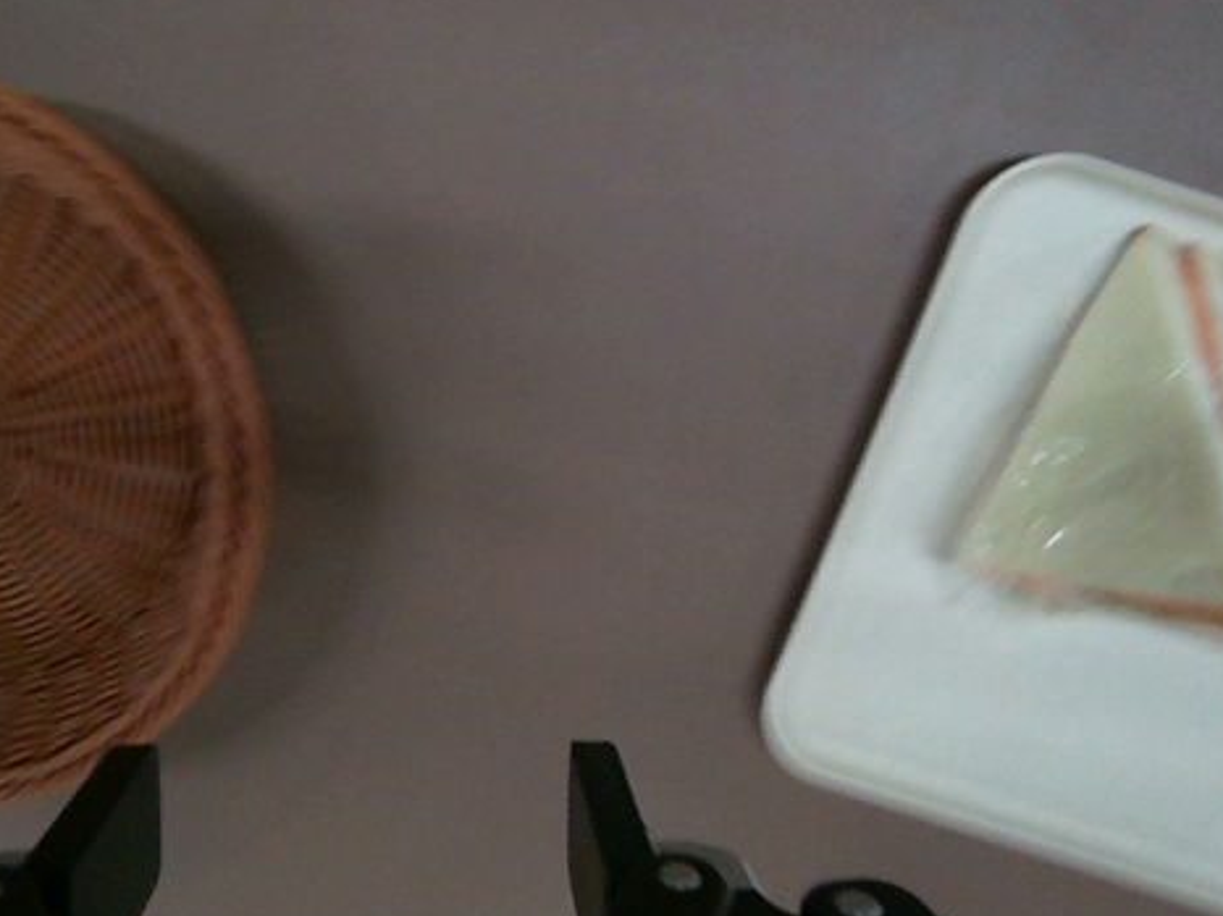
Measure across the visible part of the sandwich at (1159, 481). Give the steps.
Real span ≈ 14.9 cm
Edge pixels: (1139, 615), (1198, 239)
Apparent span = √((1198 - 1139)² + (615 - 239)²) = 381 px
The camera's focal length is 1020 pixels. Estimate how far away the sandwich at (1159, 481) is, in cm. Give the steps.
Distance = focal length · real span / apparent span = 1020 · 14.9 / 381 = 39.9 cm
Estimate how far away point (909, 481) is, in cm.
40.2
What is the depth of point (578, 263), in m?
0.40
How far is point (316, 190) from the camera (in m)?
0.40
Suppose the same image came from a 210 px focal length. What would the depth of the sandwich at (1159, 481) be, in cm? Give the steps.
Distance = focal length · real span / apparent span = 210 · 14.9 / 381 = 8.2 cm
